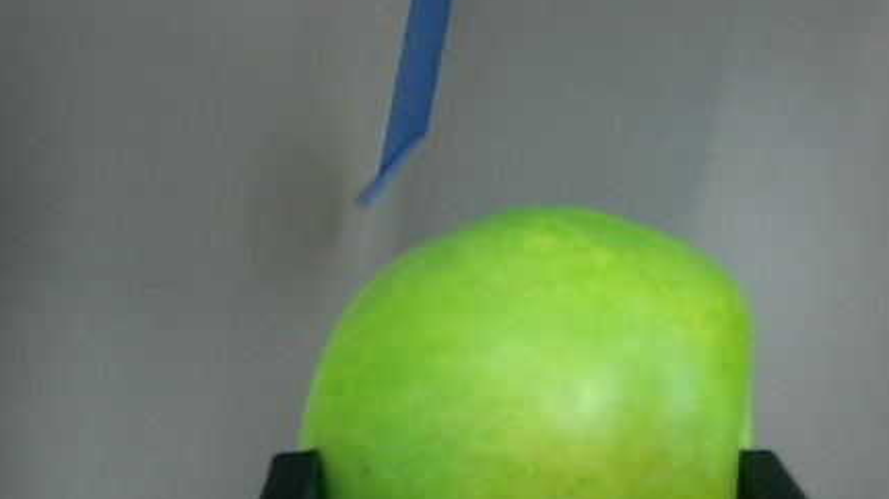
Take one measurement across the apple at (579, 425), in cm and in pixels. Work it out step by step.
Real span ~ 7.2 cm
Edges: (304, 425), (749, 425)
Span in pixels = 749 - 304 = 445 px
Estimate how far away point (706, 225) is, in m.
0.262
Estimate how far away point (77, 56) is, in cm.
20.2
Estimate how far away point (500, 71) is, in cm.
23.3
